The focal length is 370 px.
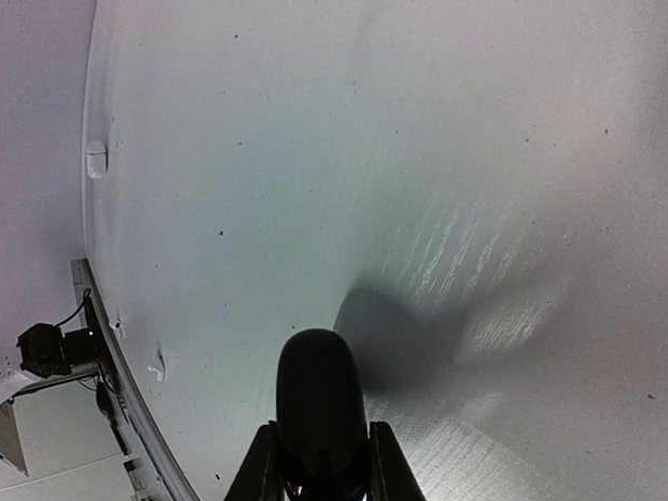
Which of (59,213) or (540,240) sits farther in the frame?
(59,213)

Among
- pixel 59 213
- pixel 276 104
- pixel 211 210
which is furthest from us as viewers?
pixel 59 213

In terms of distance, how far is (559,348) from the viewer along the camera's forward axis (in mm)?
71

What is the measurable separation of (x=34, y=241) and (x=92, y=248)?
0.553 feet

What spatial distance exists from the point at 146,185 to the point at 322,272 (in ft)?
0.656

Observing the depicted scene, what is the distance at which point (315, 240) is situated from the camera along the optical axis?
12.5 centimetres

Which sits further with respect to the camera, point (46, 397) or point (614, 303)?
point (46, 397)

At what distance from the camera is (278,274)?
0.474 feet

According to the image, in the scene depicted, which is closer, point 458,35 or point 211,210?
point 458,35

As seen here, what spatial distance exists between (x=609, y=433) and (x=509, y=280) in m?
0.045

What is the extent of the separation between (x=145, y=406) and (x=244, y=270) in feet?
1.333

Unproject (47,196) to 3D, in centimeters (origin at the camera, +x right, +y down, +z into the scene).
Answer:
(-53.2, -10.2, 54.7)

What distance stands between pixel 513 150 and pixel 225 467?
0.279 m

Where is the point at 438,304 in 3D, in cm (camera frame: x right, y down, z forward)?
(2.7, 1.4, 9.4)

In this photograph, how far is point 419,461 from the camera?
0.346 ft

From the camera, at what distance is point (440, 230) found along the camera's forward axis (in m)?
0.091

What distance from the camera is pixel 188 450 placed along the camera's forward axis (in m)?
0.315

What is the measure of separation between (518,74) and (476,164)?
2.3 cm

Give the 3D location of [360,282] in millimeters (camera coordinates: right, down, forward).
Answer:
(8, 10, 113)

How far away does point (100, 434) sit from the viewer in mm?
1407

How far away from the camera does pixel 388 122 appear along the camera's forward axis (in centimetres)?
9.6

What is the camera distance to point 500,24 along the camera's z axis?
6.8 centimetres

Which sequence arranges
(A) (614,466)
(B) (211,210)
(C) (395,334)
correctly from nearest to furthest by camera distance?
(A) (614,466) < (C) (395,334) < (B) (211,210)
